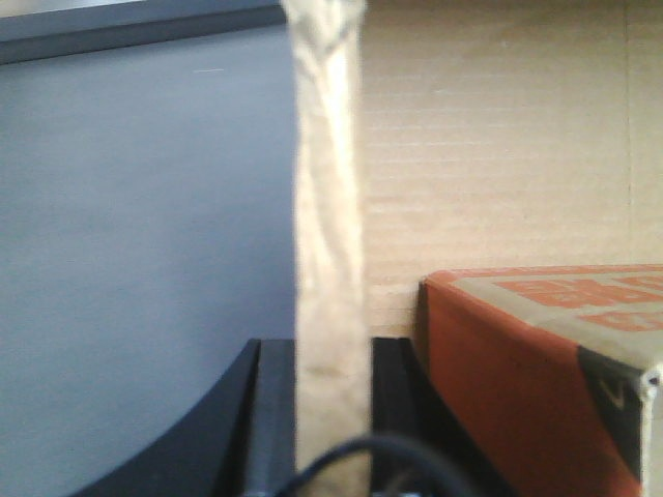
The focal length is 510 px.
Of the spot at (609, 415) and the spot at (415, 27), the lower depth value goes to the spot at (609, 415).
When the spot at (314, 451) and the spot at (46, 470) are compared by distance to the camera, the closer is the spot at (314, 451).
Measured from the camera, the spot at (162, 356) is 47.9 cm away.
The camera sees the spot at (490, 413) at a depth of 16.5 cm.
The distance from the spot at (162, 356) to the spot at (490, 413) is 37.8 cm.
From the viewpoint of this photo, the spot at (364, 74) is 24.9 cm away.
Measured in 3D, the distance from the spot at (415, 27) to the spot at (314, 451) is 22.4 cm.
